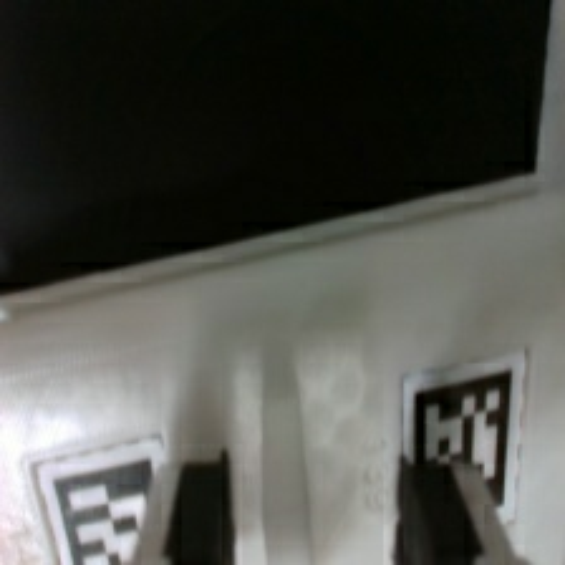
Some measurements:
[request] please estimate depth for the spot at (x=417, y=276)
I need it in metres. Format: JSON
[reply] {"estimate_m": 0.071}
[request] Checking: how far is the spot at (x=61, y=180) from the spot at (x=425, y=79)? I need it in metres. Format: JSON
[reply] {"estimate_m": 0.072}
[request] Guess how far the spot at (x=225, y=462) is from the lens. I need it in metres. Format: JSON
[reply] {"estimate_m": 0.076}
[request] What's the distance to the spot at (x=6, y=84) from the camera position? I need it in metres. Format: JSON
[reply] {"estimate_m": 0.074}
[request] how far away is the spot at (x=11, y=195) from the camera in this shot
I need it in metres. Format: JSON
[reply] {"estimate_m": 0.079}
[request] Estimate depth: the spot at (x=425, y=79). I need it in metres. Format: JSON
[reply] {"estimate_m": 0.079}
